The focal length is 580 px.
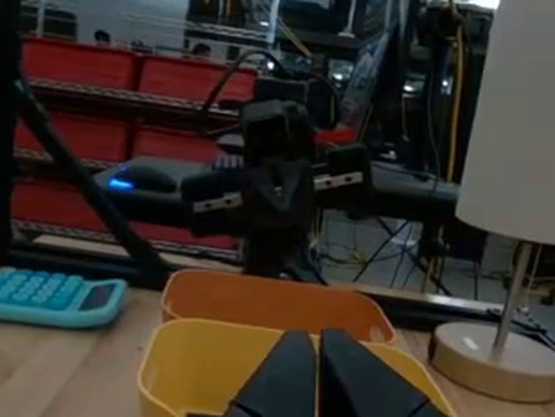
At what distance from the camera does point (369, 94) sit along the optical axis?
1.167m

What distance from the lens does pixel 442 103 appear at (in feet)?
4.626

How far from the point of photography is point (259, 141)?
1.953ft

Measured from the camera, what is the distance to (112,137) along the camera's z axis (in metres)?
2.662

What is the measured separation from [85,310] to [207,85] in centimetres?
214.8

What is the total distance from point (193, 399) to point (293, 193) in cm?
20.9

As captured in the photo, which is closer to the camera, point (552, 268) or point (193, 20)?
point (552, 268)

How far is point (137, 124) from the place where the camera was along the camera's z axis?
2.637m

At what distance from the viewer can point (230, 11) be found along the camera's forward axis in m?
4.990

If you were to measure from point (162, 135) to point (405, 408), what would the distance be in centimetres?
266.2

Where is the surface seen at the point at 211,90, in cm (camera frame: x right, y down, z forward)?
(-29.9, -51.8, 263.5)

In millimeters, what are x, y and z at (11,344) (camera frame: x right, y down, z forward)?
(-253, 128, 533)

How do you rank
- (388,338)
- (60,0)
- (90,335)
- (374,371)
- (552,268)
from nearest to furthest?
(374,371) < (388,338) < (90,335) < (552,268) < (60,0)

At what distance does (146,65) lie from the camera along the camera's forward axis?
2.643 m

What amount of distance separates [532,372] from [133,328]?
0.415 m

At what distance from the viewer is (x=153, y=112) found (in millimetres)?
2623

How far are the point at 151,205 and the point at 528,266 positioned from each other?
65.6 cm

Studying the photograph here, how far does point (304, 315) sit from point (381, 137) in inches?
28.86

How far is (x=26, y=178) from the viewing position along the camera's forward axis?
2.557m

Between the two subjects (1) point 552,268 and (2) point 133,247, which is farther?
(1) point 552,268

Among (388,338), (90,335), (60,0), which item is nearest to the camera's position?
(388,338)

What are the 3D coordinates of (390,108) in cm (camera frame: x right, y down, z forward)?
(22.2, -19.5, 119.4)

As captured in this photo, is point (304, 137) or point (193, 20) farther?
point (193, 20)
